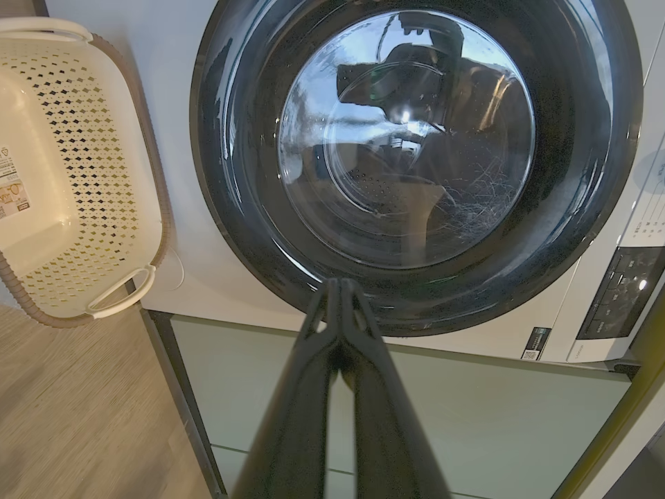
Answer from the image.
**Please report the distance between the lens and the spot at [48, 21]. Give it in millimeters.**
291 millimeters or so.

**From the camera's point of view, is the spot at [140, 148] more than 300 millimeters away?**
Yes

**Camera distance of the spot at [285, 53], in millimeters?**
The spot at [285, 53] sits about 368 millimeters away.

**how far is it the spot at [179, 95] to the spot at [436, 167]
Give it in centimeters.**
33.2 centimeters

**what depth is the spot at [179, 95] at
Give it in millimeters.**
421 millimeters or so.

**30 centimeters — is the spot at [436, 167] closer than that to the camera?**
No

